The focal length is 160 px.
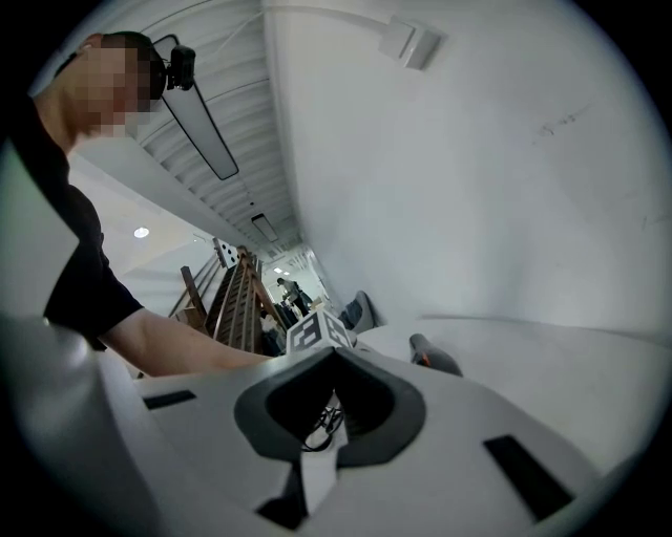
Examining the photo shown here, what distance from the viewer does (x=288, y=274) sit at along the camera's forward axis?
5270 mm

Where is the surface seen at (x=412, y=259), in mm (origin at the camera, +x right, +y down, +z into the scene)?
(267, -29, 532)

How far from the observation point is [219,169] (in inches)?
40.83

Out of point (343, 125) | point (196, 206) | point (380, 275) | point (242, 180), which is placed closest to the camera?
point (343, 125)

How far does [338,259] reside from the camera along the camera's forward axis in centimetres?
157.5

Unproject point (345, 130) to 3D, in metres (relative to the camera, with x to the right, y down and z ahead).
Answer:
(0.033, -0.502, 0.471)

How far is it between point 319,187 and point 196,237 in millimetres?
6983

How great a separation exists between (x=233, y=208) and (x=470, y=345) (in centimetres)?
289.9

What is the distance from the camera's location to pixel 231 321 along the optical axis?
1551 millimetres

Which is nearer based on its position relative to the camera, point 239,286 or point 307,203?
point 307,203

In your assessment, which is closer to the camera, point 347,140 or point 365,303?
point 347,140

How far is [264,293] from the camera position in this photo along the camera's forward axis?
2.905m

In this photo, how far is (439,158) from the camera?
0.261 meters

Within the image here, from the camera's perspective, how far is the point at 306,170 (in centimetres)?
111.5

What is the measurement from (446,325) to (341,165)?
74.2cm

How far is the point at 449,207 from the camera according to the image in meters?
0.301

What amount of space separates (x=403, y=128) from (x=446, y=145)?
0.400 feet

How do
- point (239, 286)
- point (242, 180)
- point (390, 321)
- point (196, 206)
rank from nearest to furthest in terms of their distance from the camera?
point (390, 321) < point (196, 206) < point (242, 180) < point (239, 286)

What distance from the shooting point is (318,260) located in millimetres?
3105

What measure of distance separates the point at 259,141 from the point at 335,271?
69.41 inches

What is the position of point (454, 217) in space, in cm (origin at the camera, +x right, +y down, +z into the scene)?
(26.7, -11.5, 30.5)

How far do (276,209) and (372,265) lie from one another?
2691 mm

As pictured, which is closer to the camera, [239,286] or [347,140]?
[347,140]
